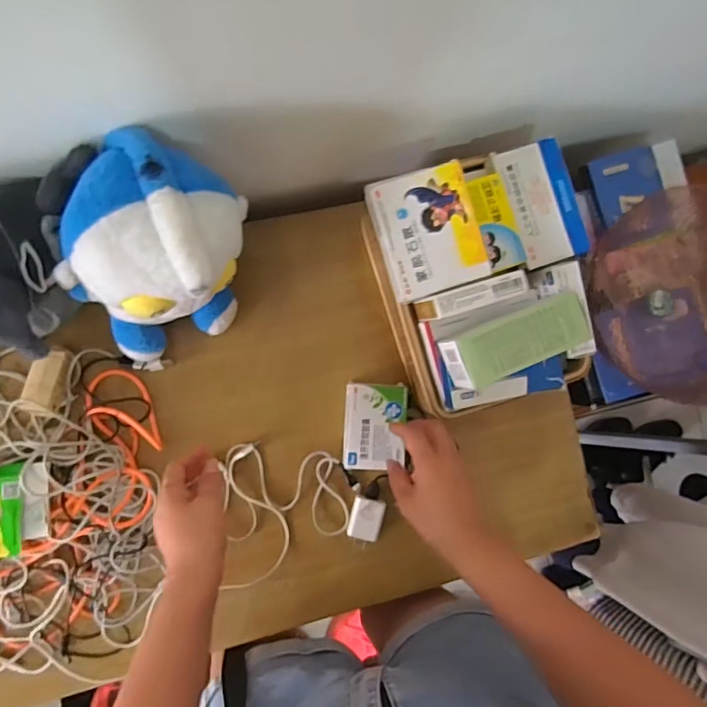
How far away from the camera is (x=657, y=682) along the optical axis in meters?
0.344

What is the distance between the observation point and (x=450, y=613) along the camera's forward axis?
0.587 meters

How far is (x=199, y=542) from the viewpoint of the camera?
42.3 centimetres

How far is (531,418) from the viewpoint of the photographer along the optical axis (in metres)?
0.665

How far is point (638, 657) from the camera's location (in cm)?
36.1

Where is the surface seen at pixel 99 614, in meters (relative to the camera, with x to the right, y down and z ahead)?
(-0.281, 0.288, 0.569)

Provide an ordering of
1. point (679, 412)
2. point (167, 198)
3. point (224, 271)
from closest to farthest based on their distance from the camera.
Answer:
point (167, 198) < point (224, 271) < point (679, 412)

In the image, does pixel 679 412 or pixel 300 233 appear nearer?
pixel 300 233

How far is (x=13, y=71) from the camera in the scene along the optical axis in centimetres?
77.1

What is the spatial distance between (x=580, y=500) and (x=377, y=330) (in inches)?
13.25

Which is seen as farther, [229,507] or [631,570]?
[631,570]

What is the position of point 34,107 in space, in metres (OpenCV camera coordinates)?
(-0.503, -0.388, 0.813)

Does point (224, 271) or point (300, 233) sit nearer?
point (224, 271)

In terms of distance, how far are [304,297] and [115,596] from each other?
1.334 ft

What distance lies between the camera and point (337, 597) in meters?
0.630

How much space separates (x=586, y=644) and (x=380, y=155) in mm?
522

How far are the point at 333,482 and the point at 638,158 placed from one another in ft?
1.900

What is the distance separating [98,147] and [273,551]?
0.466 meters

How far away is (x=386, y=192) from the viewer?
0.505 metres

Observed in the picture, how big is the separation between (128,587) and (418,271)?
0.480m

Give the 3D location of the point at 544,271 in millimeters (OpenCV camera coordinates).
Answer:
(207, -89, 557)

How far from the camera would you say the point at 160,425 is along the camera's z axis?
60.7 cm

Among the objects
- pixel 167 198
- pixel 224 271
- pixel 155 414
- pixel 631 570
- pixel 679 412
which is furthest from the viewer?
pixel 679 412
